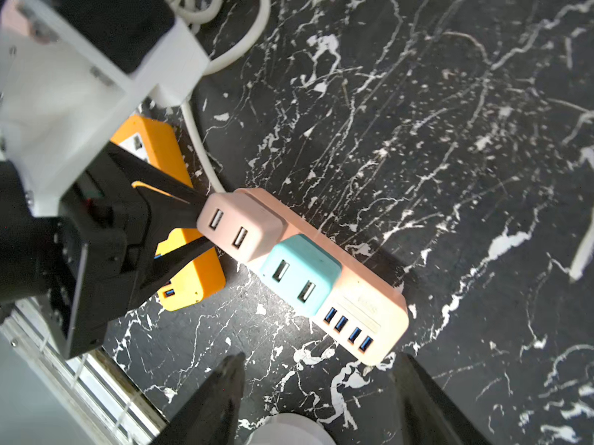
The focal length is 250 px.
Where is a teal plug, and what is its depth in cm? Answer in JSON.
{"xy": [301, 272], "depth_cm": 14.7}
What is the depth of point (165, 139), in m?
0.23
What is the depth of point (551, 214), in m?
0.17
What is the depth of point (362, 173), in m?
0.20
